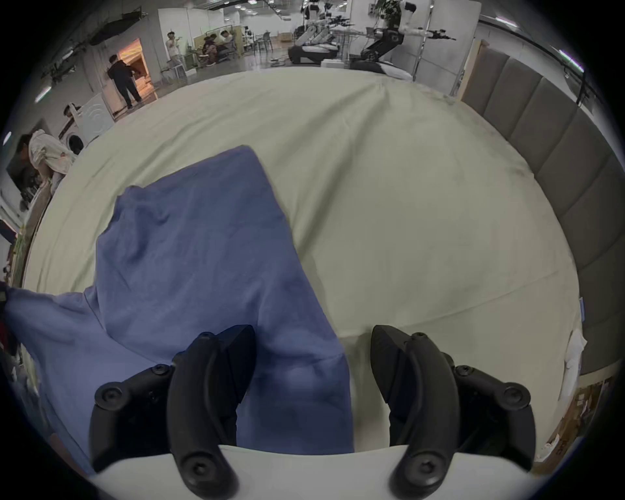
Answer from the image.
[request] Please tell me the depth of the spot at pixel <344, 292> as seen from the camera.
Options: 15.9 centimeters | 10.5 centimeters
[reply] 10.5 centimeters
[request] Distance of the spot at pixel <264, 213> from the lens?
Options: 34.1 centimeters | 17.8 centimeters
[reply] 17.8 centimeters
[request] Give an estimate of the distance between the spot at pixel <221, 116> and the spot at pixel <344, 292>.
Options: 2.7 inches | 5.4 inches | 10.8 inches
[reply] 10.8 inches
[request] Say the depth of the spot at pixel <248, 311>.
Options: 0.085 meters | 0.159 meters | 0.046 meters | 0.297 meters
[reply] 0.159 meters
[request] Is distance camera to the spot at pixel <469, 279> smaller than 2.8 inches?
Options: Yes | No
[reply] No
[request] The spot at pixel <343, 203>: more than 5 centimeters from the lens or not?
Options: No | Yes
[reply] Yes
